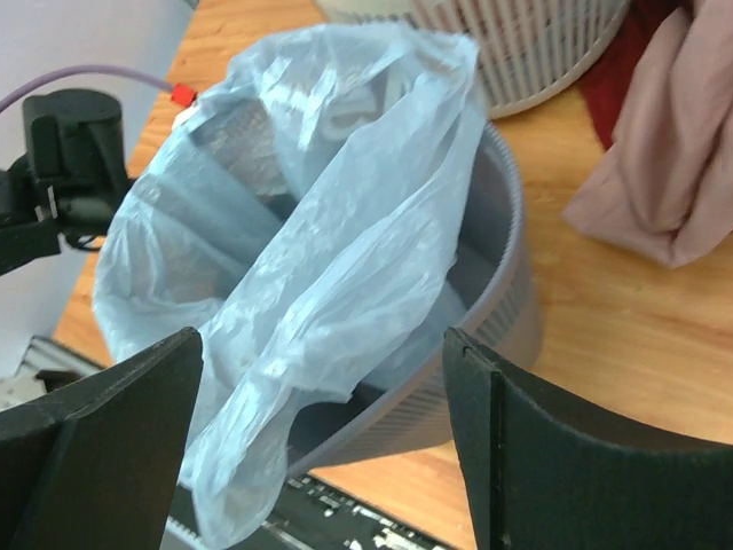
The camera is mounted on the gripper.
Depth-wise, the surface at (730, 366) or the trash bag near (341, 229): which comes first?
trash bag near (341, 229)
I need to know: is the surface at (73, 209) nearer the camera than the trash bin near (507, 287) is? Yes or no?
No.
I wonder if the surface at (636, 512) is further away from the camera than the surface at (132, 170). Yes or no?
No.
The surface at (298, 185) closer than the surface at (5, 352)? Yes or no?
Yes.
